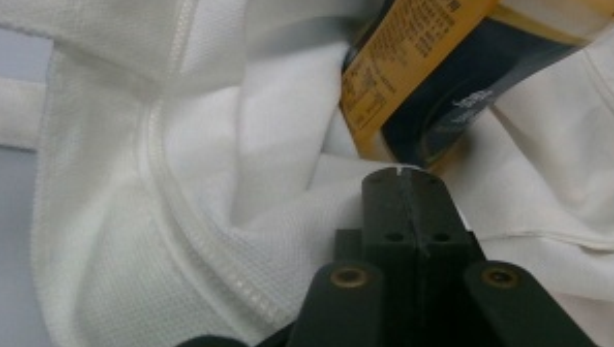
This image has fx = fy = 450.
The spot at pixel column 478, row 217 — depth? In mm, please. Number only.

168

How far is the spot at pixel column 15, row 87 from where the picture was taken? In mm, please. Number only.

166

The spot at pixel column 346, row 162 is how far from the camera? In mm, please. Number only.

161

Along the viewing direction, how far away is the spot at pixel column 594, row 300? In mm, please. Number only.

171

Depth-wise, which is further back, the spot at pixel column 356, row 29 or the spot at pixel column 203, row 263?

spot at pixel column 356, row 29

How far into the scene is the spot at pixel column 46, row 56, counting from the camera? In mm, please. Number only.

185

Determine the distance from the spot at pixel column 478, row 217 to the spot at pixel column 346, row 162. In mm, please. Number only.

57

